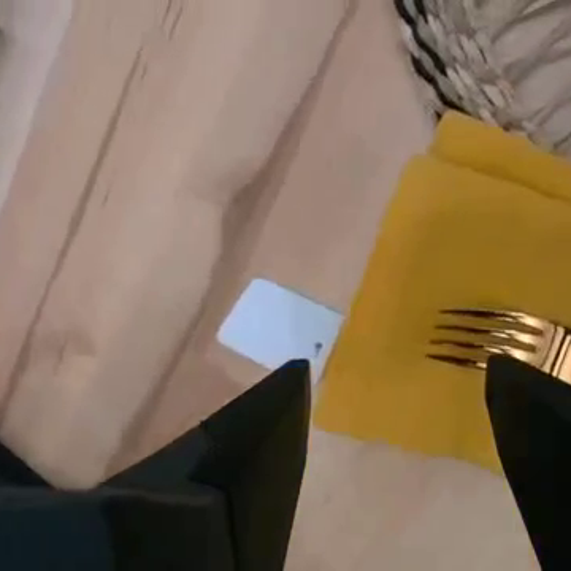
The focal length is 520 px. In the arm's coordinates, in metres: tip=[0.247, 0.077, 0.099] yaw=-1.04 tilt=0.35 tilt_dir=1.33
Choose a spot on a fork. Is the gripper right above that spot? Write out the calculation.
Fork: at (540, 349)
Spot straight below the gripper: (441, 317)
Offset right in the picture ~ 0.037 m
Offset up in the picture ~ -0.012 m
Picture right, in the arm's axes = (cos(yaw), sin(yaw)) = (cos(-1.04), sin(-1.04)) = (0.506, -0.862)
Picture up, in the arm's axes = (-sin(yaw), cos(yaw)) = (0.862, 0.506)
Move = offset right * picture right + offset up * picture up = 0.037 * (0.506, -0.862) + (-0.012) * (0.862, 0.506) = (0.008, -0.038) m
Target = tip + move = (0.247, 0.077) + (0.008, -0.038) = (0.255, 0.039) m
Distance to move = sqrt(0.008**2 + (-0.038)**2) = 0.039 m
Lined up (within 0.02 m)? 0.039 >= 0.02, so no
